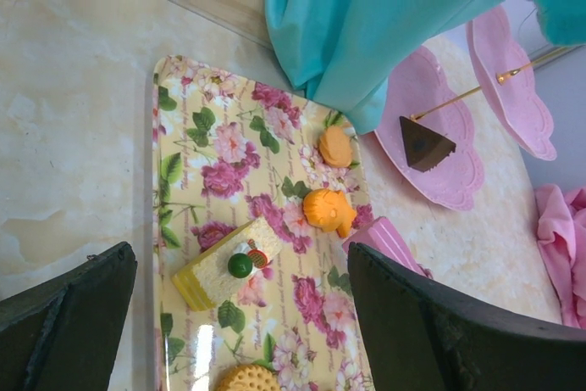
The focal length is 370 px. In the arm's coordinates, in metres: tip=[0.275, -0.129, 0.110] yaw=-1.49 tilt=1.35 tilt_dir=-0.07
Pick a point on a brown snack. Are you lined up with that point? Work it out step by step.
Brown snack: pixel (248, 388)
Spot straight below the gripper: (162, 288)
Error right in the picture ≈ 0.060 m
Error up in the picture ≈ -0.053 m
Picture right, in the arm's axes = (cos(yaw), sin(yaw)) = (cos(-1.49), sin(-1.49)) = (0.081, -0.997)
Picture up, in the arm's axes = (-sin(yaw), cos(yaw)) = (0.997, 0.081)
Move = error right × picture right + error up × picture up = 0.060 × (0.081, -0.997) + (-0.053) × (0.997, 0.081) = (-0.048, -0.064) m
New position = tip + move = (0.275, -0.129) + (-0.048, -0.064) = (0.227, -0.193) m
Length of the move = √((-0.048)² + (-0.064)²) = 0.080 m
Lined up (within 0.02 m)? 0.080 ≥ 0.02, so no
